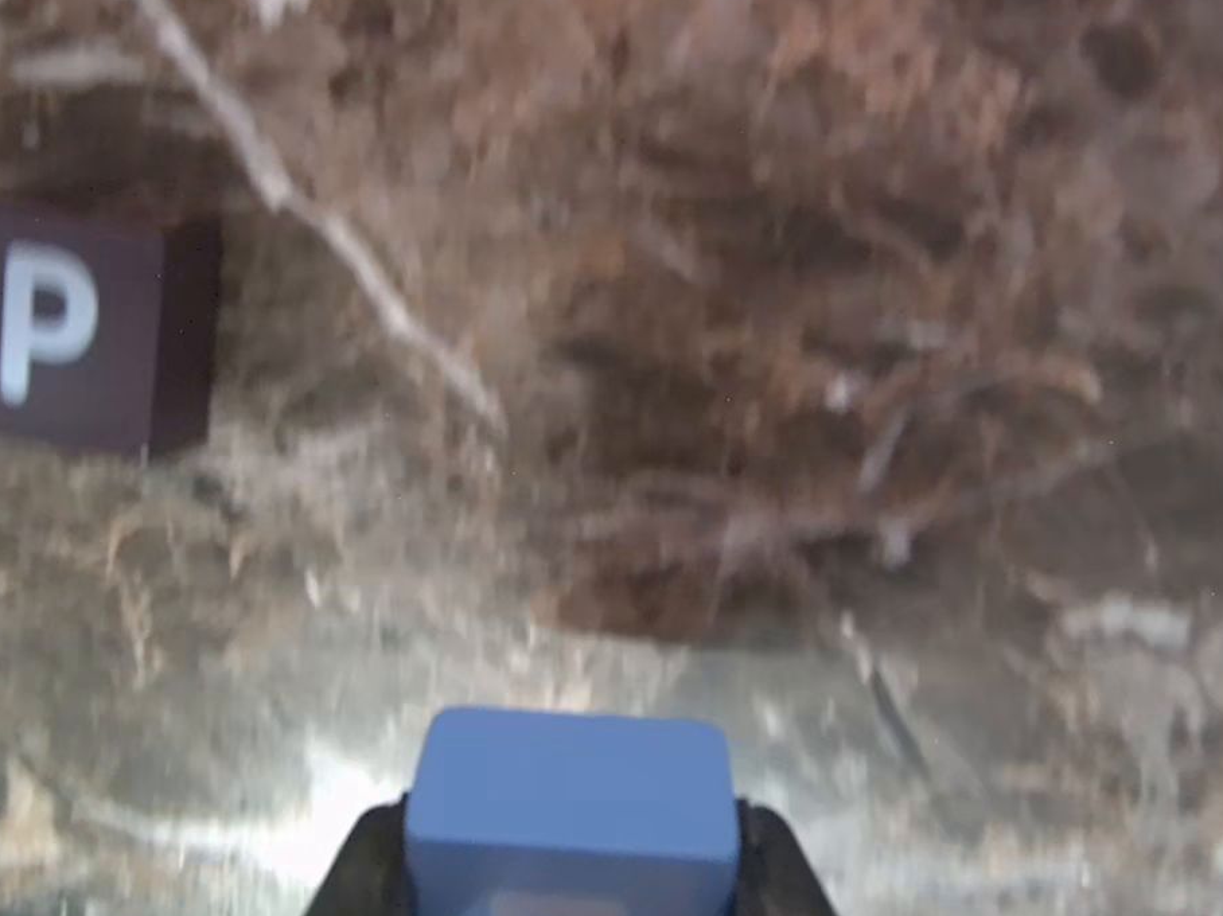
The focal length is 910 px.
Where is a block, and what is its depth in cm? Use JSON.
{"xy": [568, 817], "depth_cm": 8.0}
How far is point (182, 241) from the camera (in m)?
0.12
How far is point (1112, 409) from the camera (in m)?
0.12
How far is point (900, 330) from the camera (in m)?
0.12
